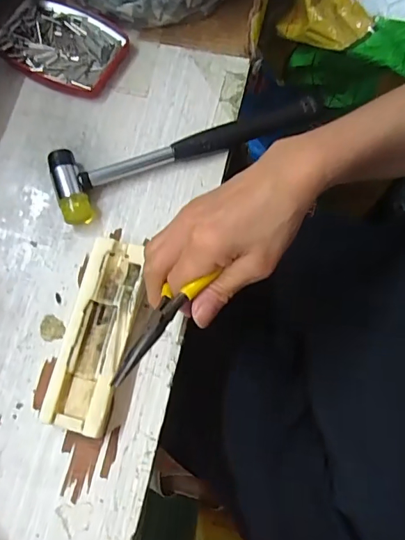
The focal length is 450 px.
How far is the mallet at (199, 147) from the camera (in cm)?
37.9
